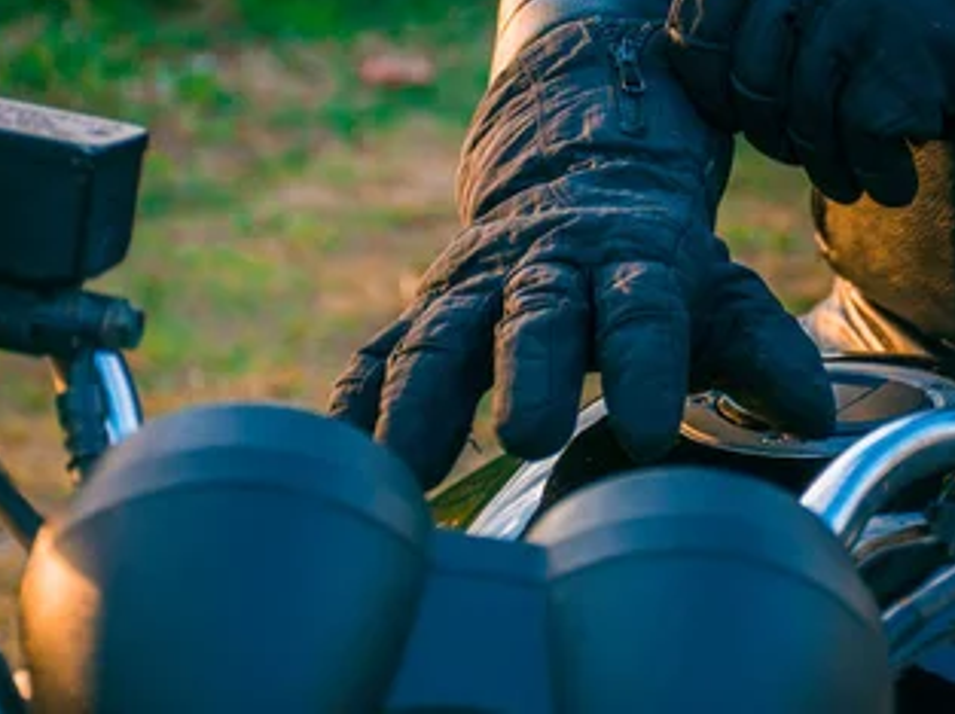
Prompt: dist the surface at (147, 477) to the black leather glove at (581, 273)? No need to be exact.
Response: 0.4 metres

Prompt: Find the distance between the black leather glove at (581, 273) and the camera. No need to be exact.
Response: 1.6 metres

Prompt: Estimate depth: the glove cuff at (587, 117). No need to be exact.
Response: 1.7 metres

